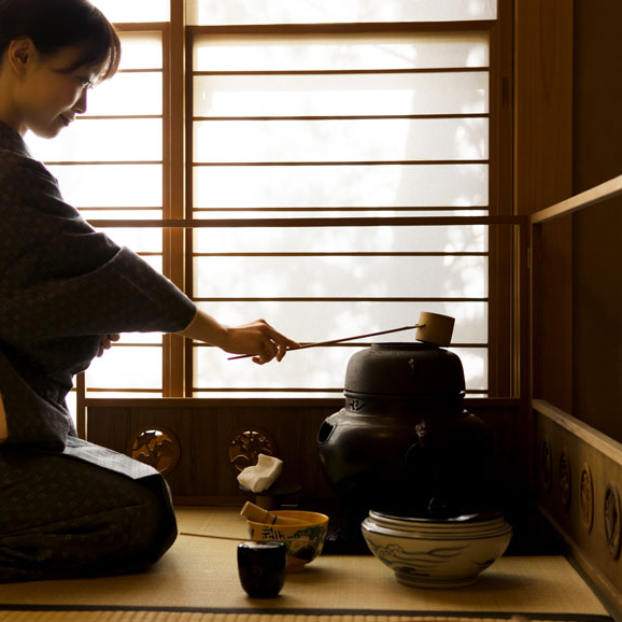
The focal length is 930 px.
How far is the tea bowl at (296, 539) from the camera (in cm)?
218.4
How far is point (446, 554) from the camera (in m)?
2.02
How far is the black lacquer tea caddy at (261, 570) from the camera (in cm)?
198.7
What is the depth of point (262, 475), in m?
2.66
